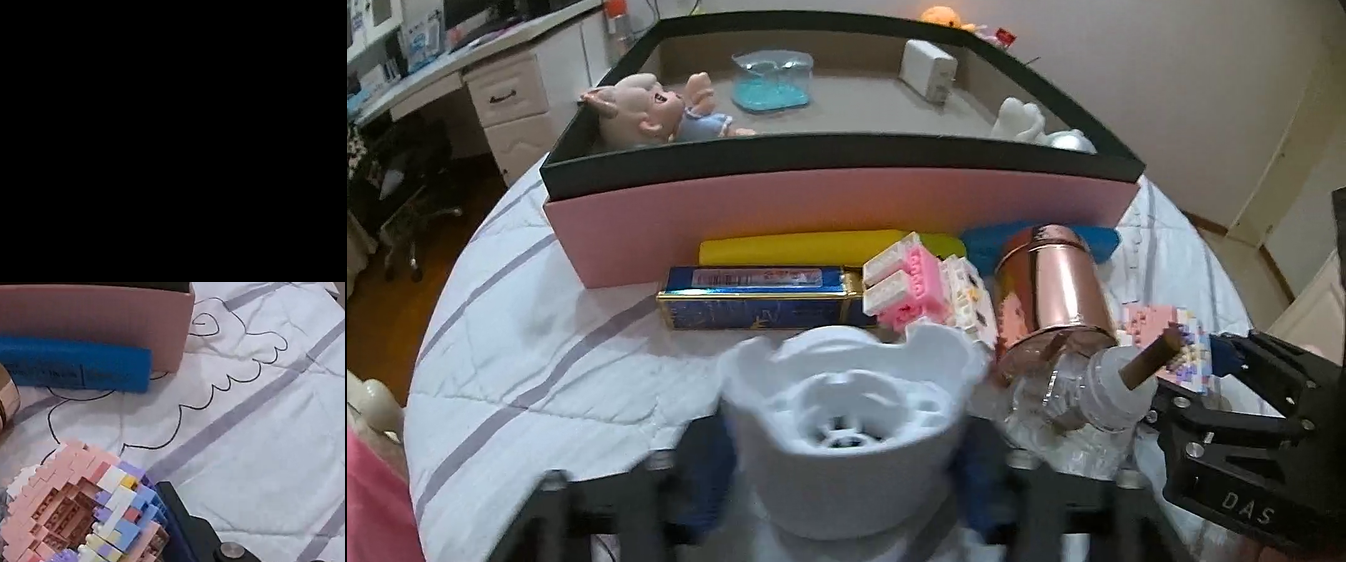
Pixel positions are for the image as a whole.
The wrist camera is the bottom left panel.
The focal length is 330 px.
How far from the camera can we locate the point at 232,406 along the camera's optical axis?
6.17 inches

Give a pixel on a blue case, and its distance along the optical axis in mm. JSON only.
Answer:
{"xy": [72, 368], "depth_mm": 138}

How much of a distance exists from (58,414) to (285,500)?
0.107 m

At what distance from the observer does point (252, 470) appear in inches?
5.45

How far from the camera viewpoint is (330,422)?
0.538ft

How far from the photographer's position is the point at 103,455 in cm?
10.3

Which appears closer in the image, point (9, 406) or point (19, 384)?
point (9, 406)

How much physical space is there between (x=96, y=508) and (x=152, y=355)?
74 millimetres

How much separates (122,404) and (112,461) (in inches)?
1.93

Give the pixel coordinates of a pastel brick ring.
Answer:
(83, 532)

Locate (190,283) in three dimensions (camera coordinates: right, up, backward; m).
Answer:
(0.010, 0.057, -0.127)

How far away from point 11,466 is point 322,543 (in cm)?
13.6

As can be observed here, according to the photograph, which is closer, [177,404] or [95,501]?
[95,501]

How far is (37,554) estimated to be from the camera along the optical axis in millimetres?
85

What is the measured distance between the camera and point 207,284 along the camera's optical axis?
0.719 feet

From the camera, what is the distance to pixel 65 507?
0.323 feet

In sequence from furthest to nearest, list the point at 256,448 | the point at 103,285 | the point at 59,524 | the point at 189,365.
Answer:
the point at 189,365, the point at 256,448, the point at 103,285, the point at 59,524

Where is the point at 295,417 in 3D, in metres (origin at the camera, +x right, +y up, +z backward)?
(0.065, 0.002, -0.160)

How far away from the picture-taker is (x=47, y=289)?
0.393ft
